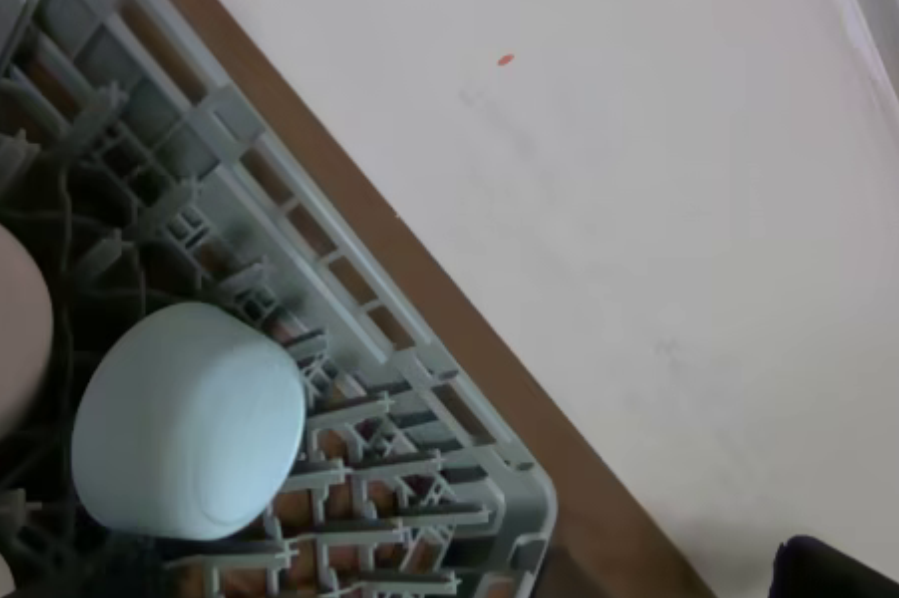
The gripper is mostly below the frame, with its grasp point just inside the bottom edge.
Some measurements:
> Say whether the dish rack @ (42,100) is less than 33 inches from the pincer tips.
a. Yes
b. No
a.
